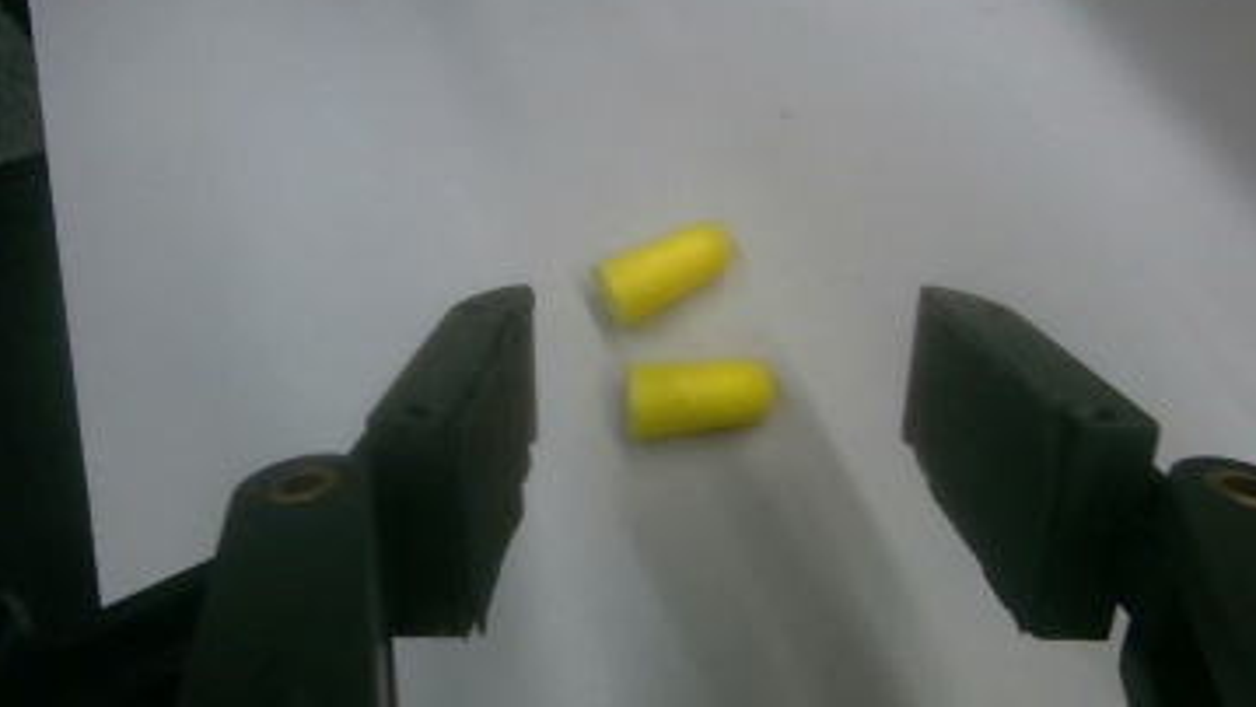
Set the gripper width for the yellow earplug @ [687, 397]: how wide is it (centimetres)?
1.0 cm
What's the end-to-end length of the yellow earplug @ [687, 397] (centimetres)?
2.3 cm
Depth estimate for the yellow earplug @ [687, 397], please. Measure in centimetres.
12.1 cm
